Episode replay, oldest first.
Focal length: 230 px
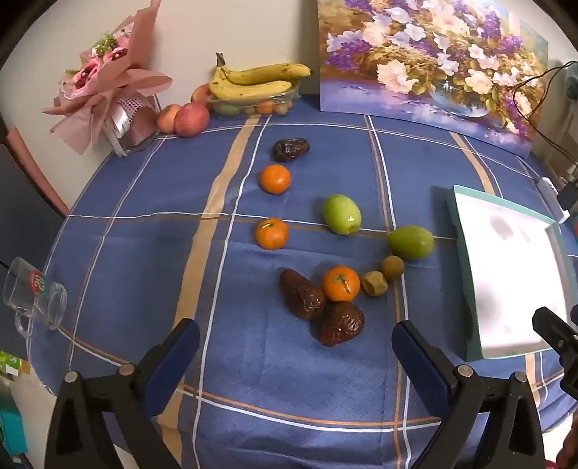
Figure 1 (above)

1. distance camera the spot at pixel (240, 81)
39.9 centimetres.
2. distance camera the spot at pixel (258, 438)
14.6 centimetres.
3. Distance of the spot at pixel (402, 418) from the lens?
14.3 centimetres.
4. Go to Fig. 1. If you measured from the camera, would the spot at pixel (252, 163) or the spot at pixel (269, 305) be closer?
The spot at pixel (269, 305).
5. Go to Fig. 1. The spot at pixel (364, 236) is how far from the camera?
25.5 centimetres.
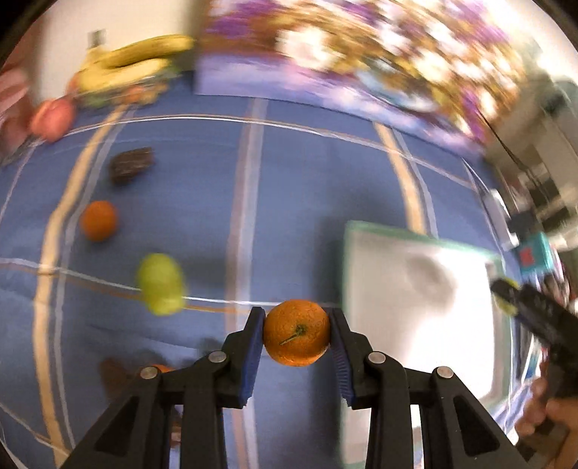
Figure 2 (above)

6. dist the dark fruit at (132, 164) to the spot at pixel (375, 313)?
28.9 centimetres.
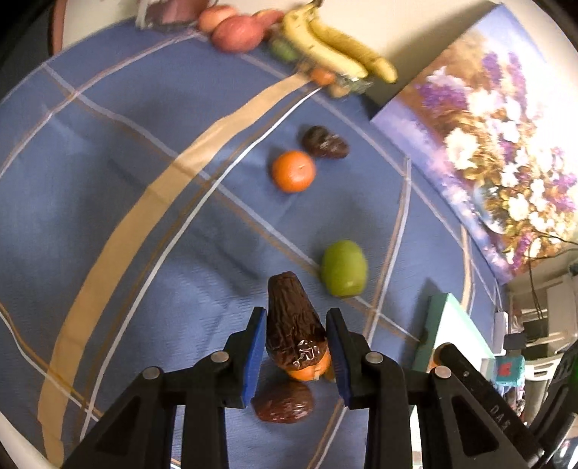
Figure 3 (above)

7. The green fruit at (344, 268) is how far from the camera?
18.0 centimetres.
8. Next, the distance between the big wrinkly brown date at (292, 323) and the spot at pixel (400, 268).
19.5 centimetres.
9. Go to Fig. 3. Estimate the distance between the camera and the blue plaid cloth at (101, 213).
13.5 centimetres.
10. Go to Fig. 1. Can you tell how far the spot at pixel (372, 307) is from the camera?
20.9 centimetres.
